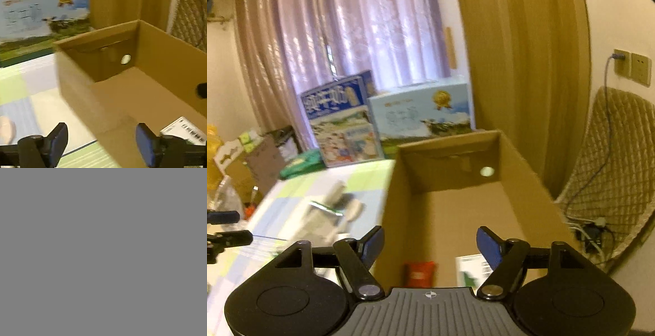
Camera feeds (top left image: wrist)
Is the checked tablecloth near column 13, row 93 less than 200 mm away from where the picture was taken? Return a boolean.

False

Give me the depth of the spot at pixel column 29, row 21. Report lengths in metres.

0.504 m

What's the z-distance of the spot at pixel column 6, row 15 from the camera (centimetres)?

46.3 cm

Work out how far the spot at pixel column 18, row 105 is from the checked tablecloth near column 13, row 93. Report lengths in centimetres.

4.8 cm

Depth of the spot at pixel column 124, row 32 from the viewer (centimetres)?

45.6 cm

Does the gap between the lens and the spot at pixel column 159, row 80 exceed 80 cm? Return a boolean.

False

